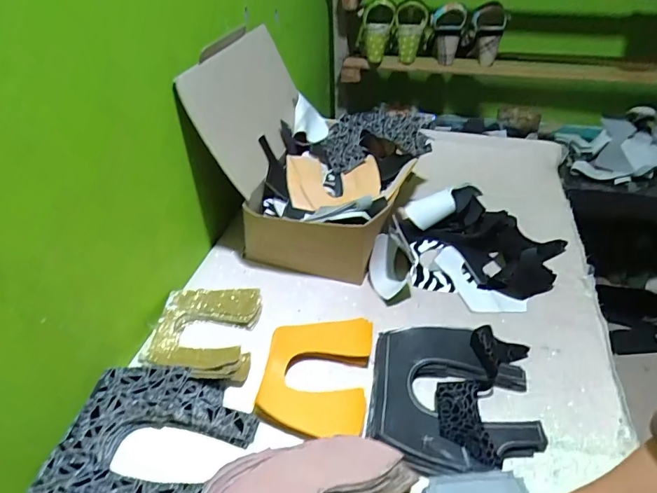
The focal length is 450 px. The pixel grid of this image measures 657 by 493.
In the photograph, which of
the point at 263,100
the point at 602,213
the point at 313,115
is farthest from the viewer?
the point at 602,213

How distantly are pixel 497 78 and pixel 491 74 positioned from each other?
1.94 inches

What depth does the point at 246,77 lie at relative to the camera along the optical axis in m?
0.728

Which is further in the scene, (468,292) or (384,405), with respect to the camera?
(468,292)

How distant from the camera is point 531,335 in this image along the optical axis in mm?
600

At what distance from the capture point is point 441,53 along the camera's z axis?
1100 mm

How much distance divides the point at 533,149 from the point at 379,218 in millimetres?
543

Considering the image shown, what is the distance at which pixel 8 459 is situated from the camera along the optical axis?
1.368 ft

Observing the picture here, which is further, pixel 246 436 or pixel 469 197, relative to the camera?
pixel 469 197

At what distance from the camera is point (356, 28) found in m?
1.166

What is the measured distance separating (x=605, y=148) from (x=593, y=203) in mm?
150

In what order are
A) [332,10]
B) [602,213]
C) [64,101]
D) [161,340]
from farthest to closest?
[332,10], [602,213], [64,101], [161,340]

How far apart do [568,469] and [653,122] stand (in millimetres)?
1055

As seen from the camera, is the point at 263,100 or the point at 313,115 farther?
the point at 313,115

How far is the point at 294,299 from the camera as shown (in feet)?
2.205

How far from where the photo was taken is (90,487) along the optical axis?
43.5 centimetres

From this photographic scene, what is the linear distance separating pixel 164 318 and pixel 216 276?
0.144 m

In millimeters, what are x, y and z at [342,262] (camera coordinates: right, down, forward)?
(20, 24, 660)

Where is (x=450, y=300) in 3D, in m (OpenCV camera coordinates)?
(0.178, 0.078, 0.656)

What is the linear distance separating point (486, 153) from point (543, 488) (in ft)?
2.377

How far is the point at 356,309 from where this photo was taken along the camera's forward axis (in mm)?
647

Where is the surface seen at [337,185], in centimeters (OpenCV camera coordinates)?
(1.5, -10.4, 76.9)

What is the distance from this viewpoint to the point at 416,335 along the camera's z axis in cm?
57.9
